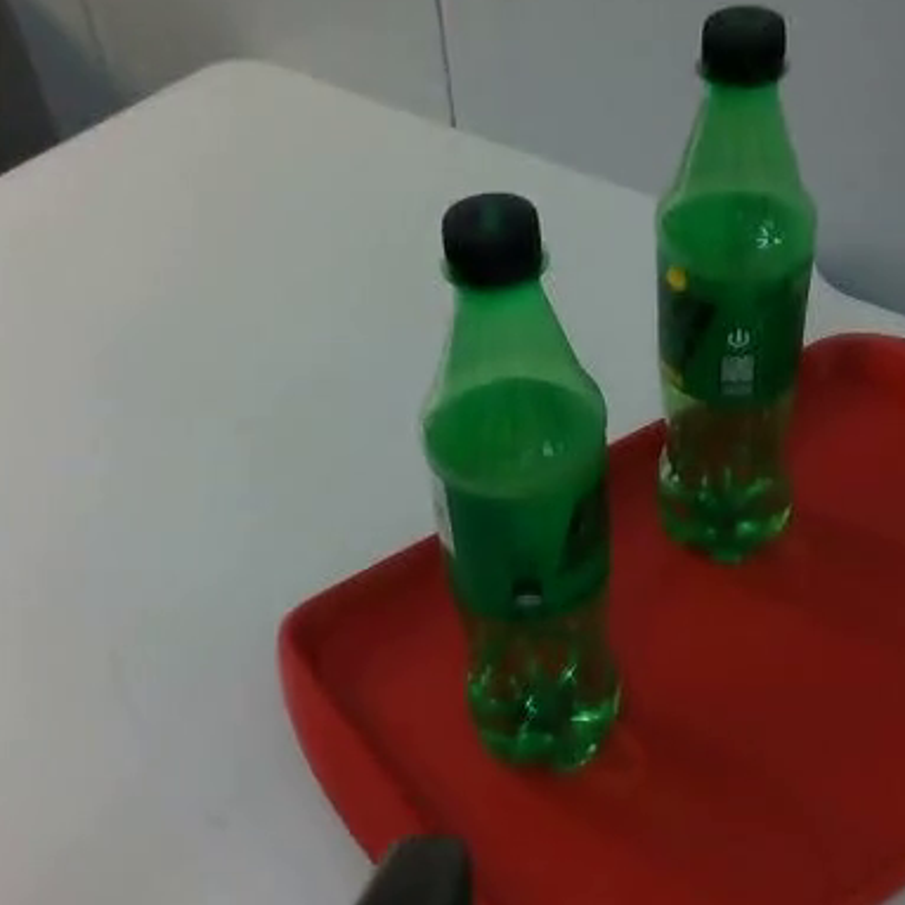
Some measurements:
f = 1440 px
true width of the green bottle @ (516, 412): 5.5 centimeters
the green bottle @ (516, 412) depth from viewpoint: 45.6 centimeters
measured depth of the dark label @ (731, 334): 55.5 centimeters
